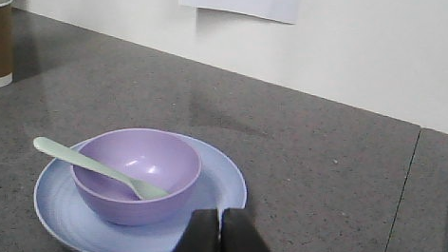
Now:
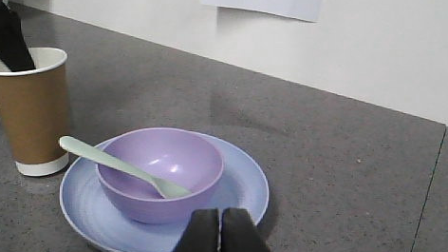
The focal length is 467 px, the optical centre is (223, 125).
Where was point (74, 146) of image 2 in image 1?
[49, 147]
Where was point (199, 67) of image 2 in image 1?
[178, 68]
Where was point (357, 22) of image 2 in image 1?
[334, 24]
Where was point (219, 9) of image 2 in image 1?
[199, 10]
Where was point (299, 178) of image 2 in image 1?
[276, 179]
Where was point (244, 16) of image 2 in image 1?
[223, 17]
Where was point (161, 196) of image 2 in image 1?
[138, 197]
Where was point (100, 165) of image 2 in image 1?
[75, 167]
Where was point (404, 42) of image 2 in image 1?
[380, 44]
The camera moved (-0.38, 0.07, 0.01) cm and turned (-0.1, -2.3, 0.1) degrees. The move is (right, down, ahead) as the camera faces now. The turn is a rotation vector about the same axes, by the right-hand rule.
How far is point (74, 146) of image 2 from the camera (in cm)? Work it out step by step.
Same point in image 1: (49, 147)
Lens distortion: small
Corrected for the turn = (49, 147) rotated by (0.1, 2.3, -0.1) degrees = (70, 146)
Disparity in x = 70 - 74 = -4 px, too small to triangulate
Estimated depth ≈ 47.2 cm
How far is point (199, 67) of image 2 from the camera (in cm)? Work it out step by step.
Same point in image 1: (178, 68)
Lens distortion: small
Corrected for the turn = (178, 68) rotated by (0.1, 2.3, -0.1) degrees = (197, 67)
Disparity in x = 197 - 199 = -2 px, too small to triangulate
Estimated depth ≈ 88.1 cm
